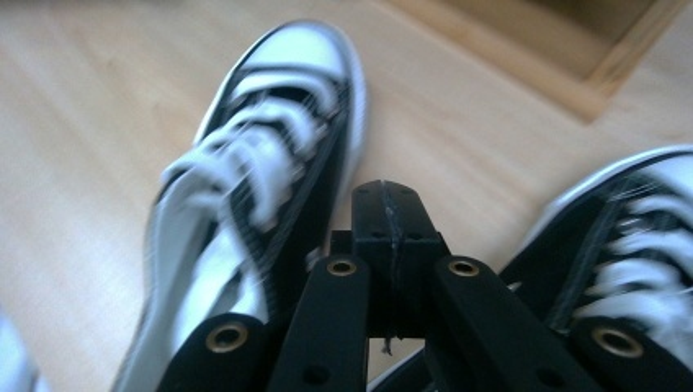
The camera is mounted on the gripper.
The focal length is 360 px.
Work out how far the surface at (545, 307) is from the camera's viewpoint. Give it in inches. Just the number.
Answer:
4.9
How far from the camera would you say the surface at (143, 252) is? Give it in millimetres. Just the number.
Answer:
191
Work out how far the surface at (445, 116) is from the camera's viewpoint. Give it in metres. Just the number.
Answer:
0.236
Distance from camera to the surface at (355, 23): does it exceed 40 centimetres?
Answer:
no
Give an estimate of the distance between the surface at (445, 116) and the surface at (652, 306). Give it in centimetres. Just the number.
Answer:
15.7
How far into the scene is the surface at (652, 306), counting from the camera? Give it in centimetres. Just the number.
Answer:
10.8
